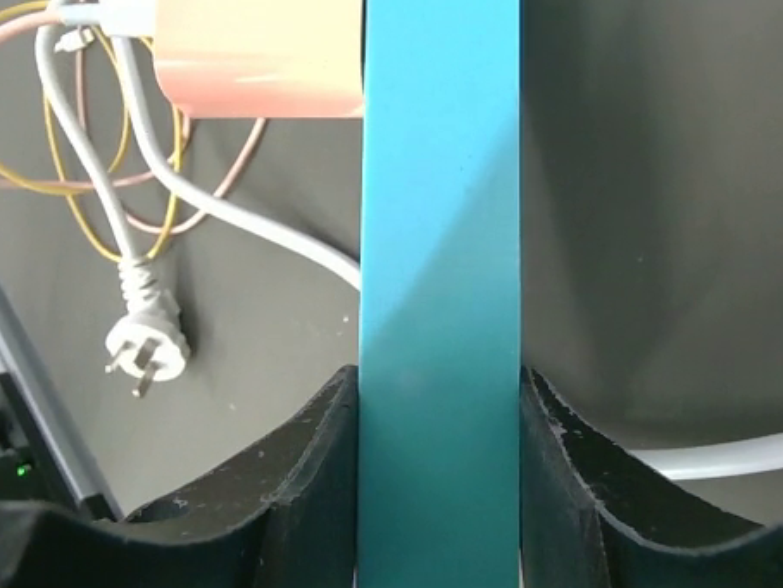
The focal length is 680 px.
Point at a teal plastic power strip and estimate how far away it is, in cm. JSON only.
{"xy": [442, 131], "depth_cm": 12.9}
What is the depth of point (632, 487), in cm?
8.3
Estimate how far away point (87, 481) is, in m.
0.416
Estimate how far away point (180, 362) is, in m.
0.297
